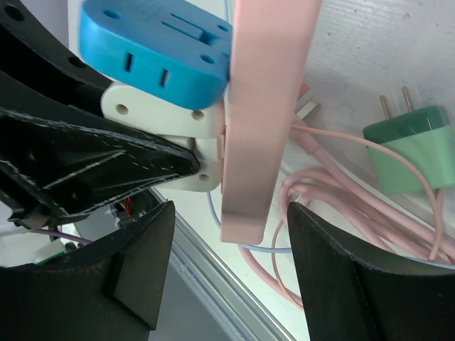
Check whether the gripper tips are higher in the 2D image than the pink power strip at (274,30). No.
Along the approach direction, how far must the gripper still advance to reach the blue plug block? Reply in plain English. The axial distance from the jaws to the blue plug block is 12 millimetres.
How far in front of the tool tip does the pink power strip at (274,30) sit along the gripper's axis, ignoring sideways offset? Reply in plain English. Along the gripper's pointing direction, the pink power strip lies ahead of the fingertips by 12 millimetres.
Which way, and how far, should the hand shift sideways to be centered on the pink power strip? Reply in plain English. I need to move sideways to line up with the pink power strip, and the move is 15 millimetres to the right.
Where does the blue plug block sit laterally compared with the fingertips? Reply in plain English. The horizontal offset in the image from the tool tip to the blue plug block is 22 millimetres to the left.
